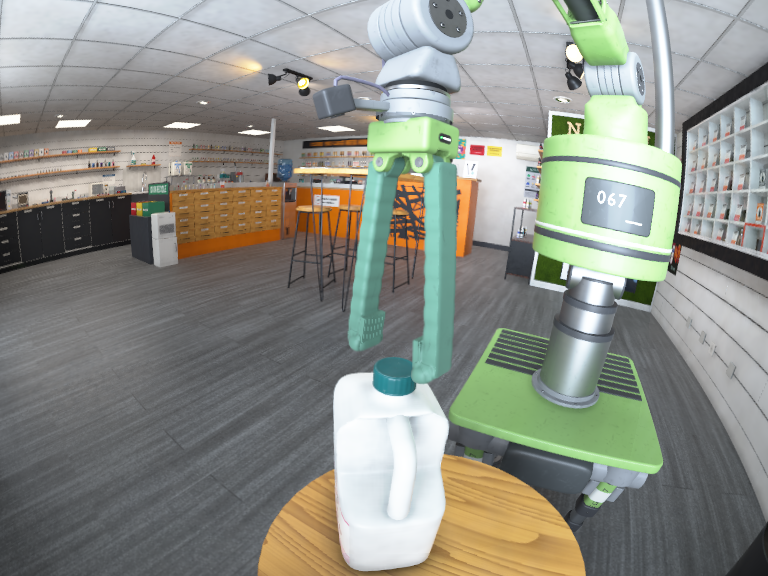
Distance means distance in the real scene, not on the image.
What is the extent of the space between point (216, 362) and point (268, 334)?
0.46m

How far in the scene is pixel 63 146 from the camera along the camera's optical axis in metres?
3.48

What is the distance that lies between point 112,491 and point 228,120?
229.26 inches

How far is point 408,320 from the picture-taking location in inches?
100.12

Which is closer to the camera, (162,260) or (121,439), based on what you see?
(121,439)

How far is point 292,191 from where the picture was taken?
18.148 ft

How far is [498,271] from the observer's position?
14.339ft

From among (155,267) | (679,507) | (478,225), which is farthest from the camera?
(478,225)

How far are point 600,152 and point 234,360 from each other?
189.3cm

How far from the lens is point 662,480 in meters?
0.92

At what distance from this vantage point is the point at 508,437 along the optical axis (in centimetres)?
63.2

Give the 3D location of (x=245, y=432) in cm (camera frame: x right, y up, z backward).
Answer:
(-57.1, -59.5, -123.1)

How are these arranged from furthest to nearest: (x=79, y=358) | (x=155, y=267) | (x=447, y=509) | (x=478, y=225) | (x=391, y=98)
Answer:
(x=478, y=225) > (x=155, y=267) > (x=79, y=358) > (x=447, y=509) > (x=391, y=98)

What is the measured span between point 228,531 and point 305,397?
79.0 cm

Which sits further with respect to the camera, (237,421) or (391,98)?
(237,421)

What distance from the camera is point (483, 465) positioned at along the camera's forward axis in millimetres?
557

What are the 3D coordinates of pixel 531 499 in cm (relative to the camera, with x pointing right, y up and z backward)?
(25.4, -36.5, -46.7)

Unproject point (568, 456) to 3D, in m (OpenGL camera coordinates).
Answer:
(0.384, -0.351, -0.573)

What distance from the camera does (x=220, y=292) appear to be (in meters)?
2.82

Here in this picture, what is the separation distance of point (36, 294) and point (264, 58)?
10.921 feet

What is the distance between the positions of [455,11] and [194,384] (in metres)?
1.78

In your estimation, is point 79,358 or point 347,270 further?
point 347,270

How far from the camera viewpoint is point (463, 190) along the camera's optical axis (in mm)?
4797
